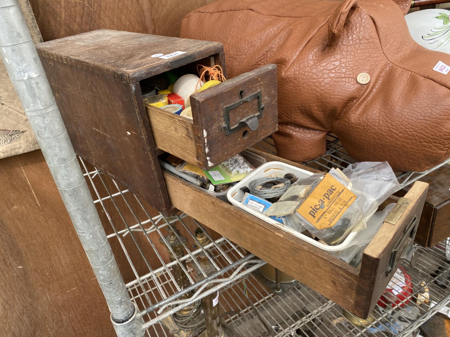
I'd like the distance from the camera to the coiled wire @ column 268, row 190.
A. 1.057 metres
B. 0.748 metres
B. 0.748 metres
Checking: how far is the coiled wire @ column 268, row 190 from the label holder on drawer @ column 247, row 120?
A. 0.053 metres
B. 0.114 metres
B. 0.114 metres
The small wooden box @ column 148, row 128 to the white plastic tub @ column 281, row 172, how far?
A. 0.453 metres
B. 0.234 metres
B. 0.234 metres
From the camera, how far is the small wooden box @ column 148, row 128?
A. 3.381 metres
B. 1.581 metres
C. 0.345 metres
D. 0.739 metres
D. 0.739 metres
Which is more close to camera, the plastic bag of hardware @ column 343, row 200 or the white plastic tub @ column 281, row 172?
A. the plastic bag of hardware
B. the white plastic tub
A. the plastic bag of hardware
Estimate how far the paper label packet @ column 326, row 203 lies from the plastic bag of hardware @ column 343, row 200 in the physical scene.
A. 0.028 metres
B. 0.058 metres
A. 0.028 metres
